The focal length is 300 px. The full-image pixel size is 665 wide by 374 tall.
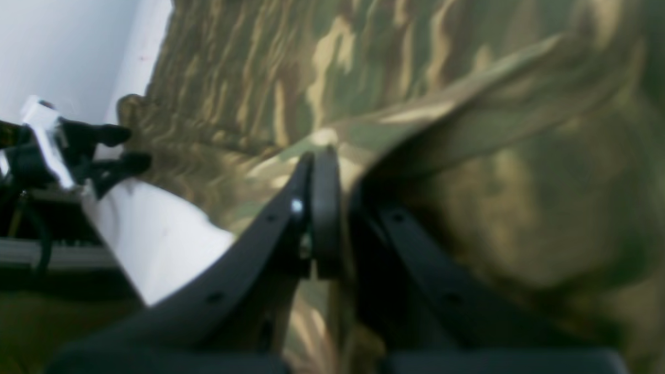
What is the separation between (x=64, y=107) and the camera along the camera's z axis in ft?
2.166

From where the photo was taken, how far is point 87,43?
648mm

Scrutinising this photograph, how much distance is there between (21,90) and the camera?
24.26 inches

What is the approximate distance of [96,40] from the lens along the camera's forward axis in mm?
653

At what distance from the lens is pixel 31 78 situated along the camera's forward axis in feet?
2.031

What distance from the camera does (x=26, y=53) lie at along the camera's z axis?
60.5 centimetres

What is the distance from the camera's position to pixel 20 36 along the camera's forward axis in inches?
23.33
